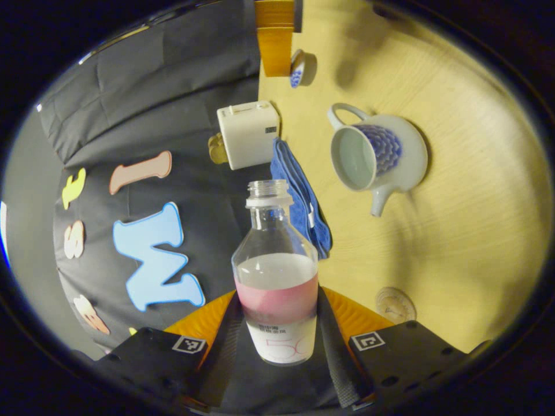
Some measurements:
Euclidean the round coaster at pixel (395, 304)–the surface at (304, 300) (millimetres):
211
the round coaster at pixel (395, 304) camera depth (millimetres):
200
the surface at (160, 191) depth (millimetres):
599
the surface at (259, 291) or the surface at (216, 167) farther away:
surface at (216, 167)
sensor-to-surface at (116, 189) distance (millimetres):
572
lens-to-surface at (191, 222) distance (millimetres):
580
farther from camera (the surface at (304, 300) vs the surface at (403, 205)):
surface at (403, 205)
